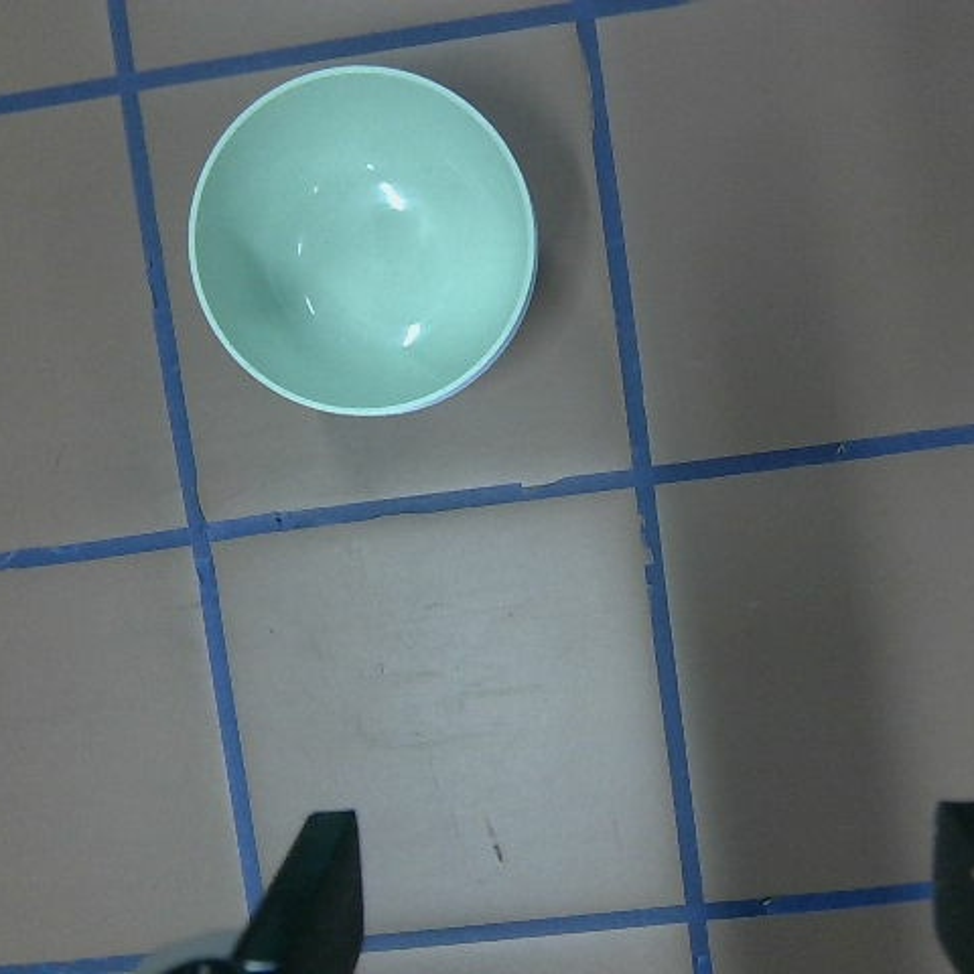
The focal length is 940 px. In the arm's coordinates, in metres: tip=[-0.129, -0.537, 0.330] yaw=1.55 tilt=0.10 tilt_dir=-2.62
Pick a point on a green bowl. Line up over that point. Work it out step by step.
Green bowl: at (362, 224)
Spot straight below the gripper: (629, 580)
Offset right in the picture ≈ -0.131 m
Offset up in the picture ≈ 0.184 m
Picture right, in the arm's axes = (cos(yaw), sin(yaw)) = (cos(1.55), sin(1.55)) = (0.021, 1.000)
Picture up, in the arm's axes = (-sin(yaw), cos(yaw)) = (-1.000, 0.021)
Move = offset right × picture right + offset up × picture up = -0.131 × (0.021, 1.000) + 0.184 × (-1.000, 0.021) = (-0.187, -0.127) m
Target = tip + move = (-0.129, -0.537) + (-0.187, -0.127) = (-0.316, -0.664) m
Length of the move = √((-0.187)² + (-0.127)²) = 0.226 m
Lined up to begin with (within 0.02 m)? 0.226 ≥ 0.02, so no
